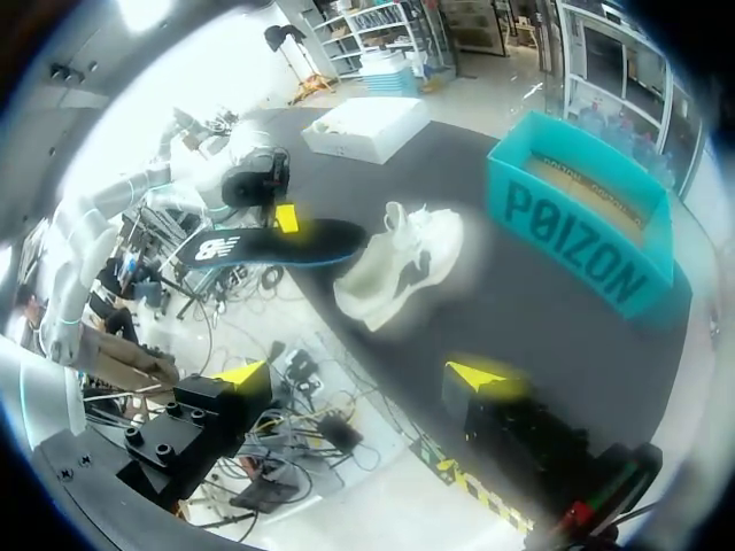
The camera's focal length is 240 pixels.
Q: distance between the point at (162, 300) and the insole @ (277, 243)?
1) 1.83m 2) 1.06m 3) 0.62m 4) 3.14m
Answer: 4)
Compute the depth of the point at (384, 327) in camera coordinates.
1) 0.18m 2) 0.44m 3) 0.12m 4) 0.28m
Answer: 2)
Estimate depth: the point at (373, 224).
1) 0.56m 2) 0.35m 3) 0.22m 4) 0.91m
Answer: 1)
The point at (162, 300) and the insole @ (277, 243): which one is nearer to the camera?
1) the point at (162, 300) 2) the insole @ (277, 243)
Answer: 2)
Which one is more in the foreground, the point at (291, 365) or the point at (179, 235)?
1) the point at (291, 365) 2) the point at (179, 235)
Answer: 1)
